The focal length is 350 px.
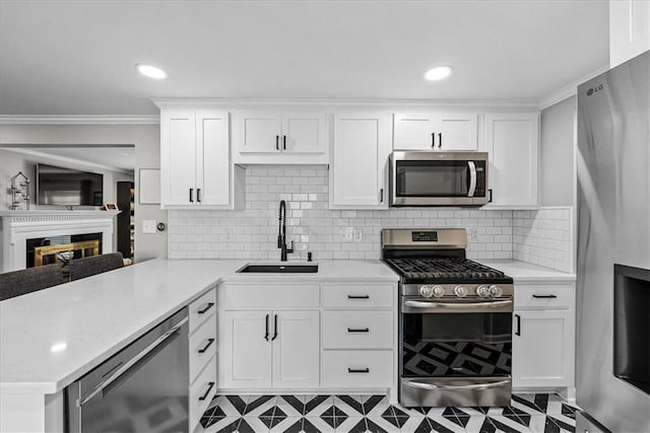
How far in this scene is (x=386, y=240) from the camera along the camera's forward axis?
10.0 feet

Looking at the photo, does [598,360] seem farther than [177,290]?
No

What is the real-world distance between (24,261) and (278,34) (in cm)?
497

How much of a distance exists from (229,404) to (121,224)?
292 inches

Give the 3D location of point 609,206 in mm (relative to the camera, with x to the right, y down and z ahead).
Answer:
(656, -23, 805)

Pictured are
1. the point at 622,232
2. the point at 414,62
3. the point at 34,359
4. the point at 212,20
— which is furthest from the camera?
the point at 414,62

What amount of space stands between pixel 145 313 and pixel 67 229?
5452 mm

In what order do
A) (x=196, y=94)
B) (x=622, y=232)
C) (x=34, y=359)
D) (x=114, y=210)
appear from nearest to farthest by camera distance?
1. (x=622, y=232)
2. (x=34, y=359)
3. (x=196, y=94)
4. (x=114, y=210)

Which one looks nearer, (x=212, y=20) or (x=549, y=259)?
(x=212, y=20)

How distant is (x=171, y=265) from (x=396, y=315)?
71.1 inches

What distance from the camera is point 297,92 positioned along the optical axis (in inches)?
102

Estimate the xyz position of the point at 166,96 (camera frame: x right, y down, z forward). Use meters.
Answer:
(-1.23, -0.93, 2.70)

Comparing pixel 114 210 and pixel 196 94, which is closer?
pixel 196 94

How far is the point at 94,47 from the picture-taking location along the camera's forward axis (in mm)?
1898

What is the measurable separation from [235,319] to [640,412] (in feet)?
7.03

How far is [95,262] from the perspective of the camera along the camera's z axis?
8.36 ft

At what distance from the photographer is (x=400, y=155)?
269cm

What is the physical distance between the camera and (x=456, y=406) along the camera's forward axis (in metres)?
2.34

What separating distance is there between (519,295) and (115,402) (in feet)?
7.90

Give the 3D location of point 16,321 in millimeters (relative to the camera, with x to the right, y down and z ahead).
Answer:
(-1220, 418, 1384)

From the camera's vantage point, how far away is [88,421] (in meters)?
1.06

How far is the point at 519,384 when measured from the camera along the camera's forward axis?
2445 millimetres

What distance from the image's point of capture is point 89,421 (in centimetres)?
107
